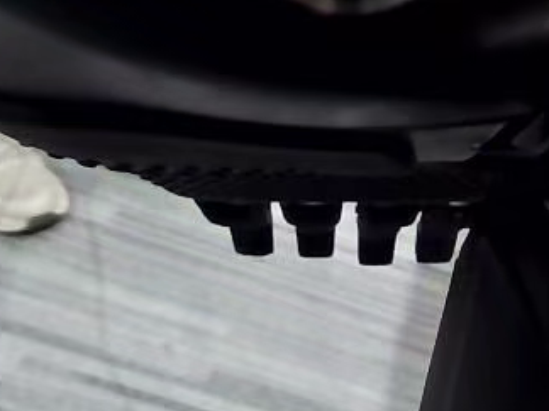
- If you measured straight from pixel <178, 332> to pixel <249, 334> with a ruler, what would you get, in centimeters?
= 9.7
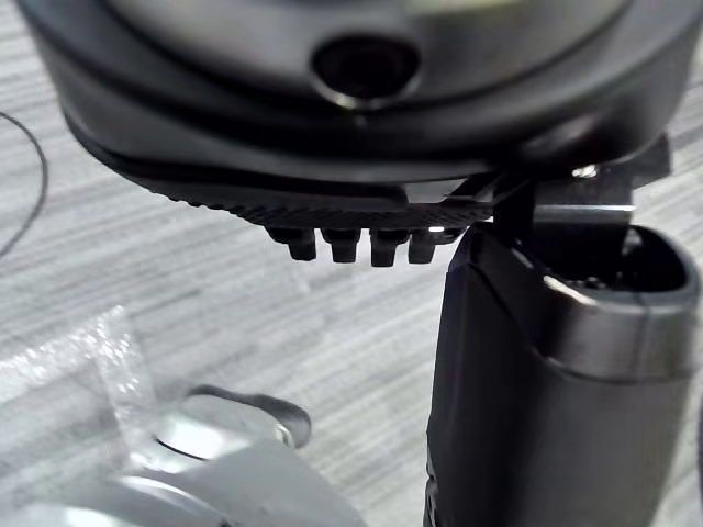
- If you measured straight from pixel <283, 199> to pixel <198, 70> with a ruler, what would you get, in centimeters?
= 2.8
